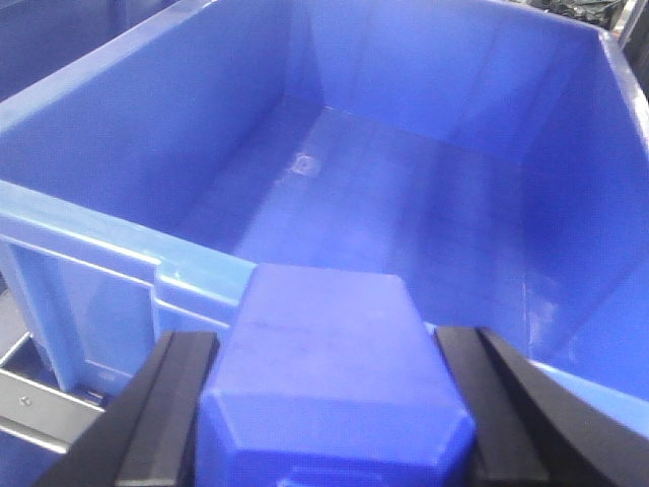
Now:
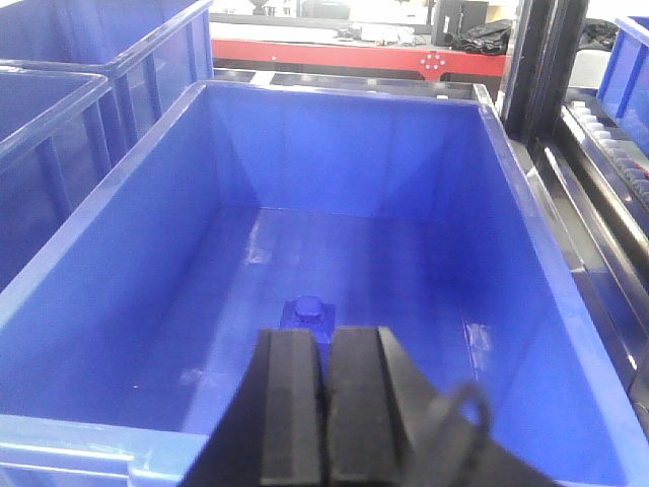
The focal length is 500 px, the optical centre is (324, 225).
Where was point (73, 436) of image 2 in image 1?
[97, 226]
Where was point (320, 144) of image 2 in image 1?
[407, 44]
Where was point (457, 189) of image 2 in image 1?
[548, 126]
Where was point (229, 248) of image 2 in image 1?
[284, 137]
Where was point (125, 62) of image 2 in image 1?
out of view
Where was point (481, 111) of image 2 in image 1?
[602, 36]
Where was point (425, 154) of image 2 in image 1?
[521, 79]
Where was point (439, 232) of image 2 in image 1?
[513, 172]
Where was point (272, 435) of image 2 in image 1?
on the gripper
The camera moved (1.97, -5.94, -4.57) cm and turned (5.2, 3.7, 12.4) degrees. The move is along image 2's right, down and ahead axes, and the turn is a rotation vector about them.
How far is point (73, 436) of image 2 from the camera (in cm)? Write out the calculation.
In image 1: (97, 226)
Lens distortion: small
With the camera's turn undone = (97, 226) rotated by (-5.2, -3.7, -12.4) degrees = (66, 326)
Shift in y = 326 - 436 = -110 px
Pixels from centre = 326 - 225 = 101 px
Depth = (focal length · move down - pixels from centre · move ahead) / shift = (500 · (-5.94) - 101 · (-4.57)) / (-110) = (-2970 - (-461.57)) / (-110) = -2508.43 / (-110) = 22.8 cm
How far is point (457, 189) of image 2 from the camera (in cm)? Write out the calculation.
In image 1: (548, 126)
Lens distortion: small
With the camera's turn undone = (548, 126) rotated by (-5.2, -3.7, -12.4) degrees = (487, 134)
Shift in y = 134 - 189 = -55 px
Pixels from centre = 134 - 225 = -91 px
Depth = (focal length · move down - pixels from centre · move ahead) / shift = (500 · (-5.94) - (-91) · (-4.57)) / (-55) = (-2970 - 415.87) / (-55) = -3385.87 / (-55) = 61.6 cm
